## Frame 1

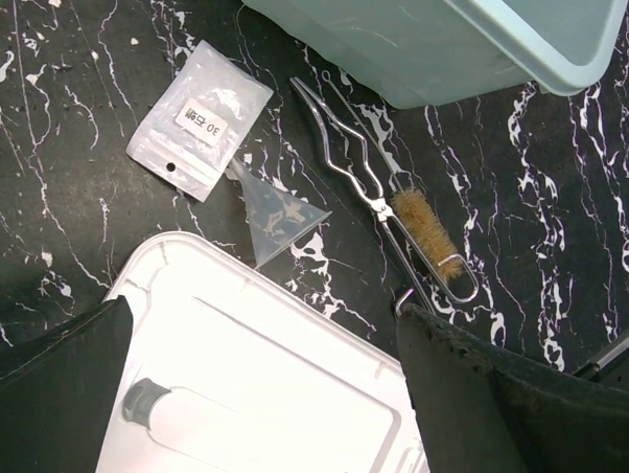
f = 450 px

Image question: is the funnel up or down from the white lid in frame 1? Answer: up
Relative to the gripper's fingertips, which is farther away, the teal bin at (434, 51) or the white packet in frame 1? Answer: the teal bin
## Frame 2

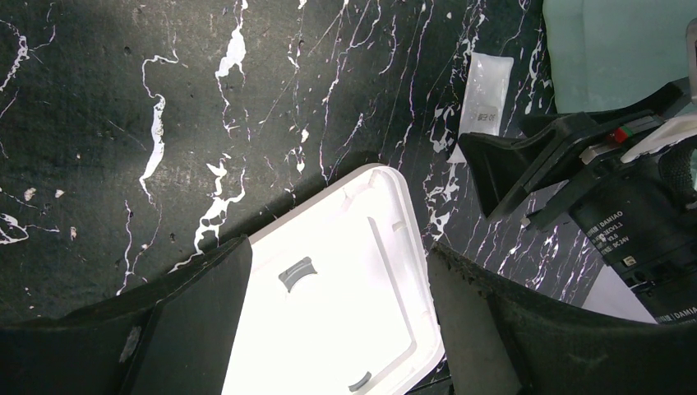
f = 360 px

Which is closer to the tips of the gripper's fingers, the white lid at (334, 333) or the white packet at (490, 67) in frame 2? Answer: the white lid
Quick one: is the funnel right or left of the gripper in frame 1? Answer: right
